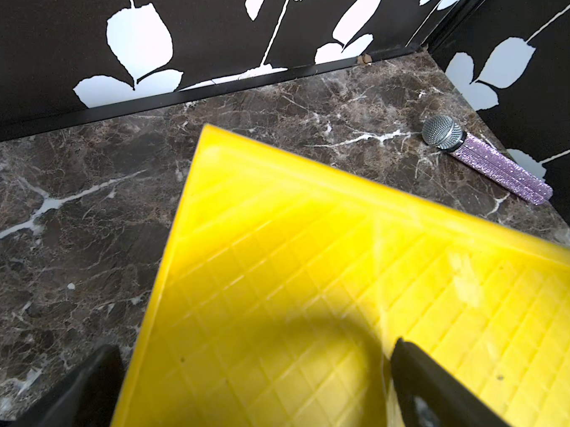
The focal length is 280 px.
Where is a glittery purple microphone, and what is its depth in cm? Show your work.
Pixel: (483, 160)
Edges: (424, 123), (551, 194)
Apparent size = sqrt((551 - 424)**2 + (194 - 123)**2) = 145 px
Physical size ~ 24.7 cm
Depth = focal length * physical size / apparent size = 280 * 24.7 / 145 = 47.7 cm
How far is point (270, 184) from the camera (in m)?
0.111
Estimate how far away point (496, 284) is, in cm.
12.2
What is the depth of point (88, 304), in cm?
26.8
